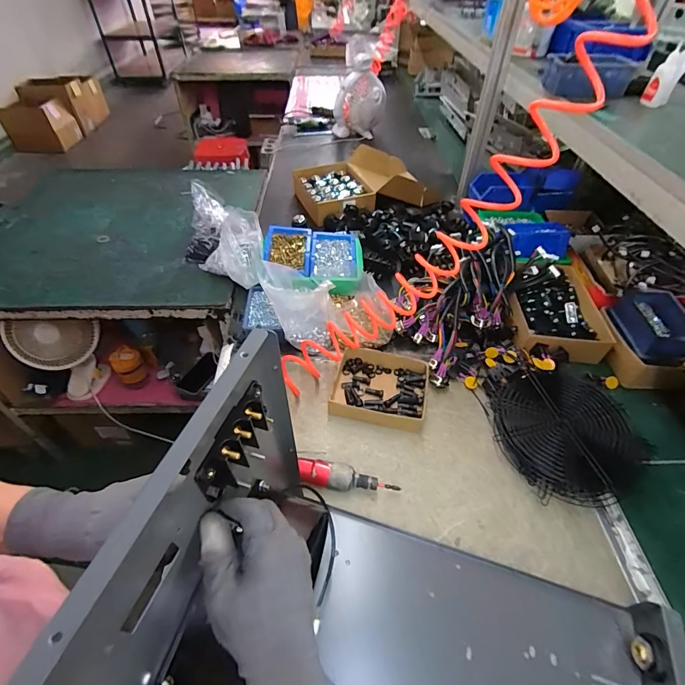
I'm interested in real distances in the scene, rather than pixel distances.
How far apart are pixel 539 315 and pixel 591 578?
0.491 meters

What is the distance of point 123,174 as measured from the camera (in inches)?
55.68

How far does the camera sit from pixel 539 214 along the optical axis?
1098 mm

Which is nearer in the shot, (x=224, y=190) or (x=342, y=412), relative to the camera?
(x=342, y=412)

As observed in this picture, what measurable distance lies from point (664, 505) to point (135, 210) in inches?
59.09

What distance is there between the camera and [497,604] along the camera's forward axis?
1.648 ft

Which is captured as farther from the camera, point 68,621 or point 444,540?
point 444,540

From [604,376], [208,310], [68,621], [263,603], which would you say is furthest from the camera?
[208,310]

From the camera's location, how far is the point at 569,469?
22.25 inches

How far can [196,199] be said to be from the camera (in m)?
1.006

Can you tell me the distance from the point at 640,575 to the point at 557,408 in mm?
250

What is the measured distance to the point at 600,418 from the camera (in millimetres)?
635

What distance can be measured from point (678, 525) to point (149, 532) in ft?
2.413

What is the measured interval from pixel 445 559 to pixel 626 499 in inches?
12.14

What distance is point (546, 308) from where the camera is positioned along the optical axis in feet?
2.758

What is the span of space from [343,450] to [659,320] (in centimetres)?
68.9

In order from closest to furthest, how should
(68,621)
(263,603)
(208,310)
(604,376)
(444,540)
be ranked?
1. (68,621)
2. (263,603)
3. (444,540)
4. (604,376)
5. (208,310)

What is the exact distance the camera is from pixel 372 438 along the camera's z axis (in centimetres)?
67.1

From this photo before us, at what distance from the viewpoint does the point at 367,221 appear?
1.125 m

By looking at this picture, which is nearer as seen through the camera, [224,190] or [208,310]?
[208,310]

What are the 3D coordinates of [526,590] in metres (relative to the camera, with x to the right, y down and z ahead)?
(0.251, 0.338, 0.512)

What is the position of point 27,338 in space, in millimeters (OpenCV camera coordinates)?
(-847, -11, 1013)

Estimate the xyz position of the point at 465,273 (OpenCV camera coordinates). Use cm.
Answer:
(27.6, -15.6, 84.6)
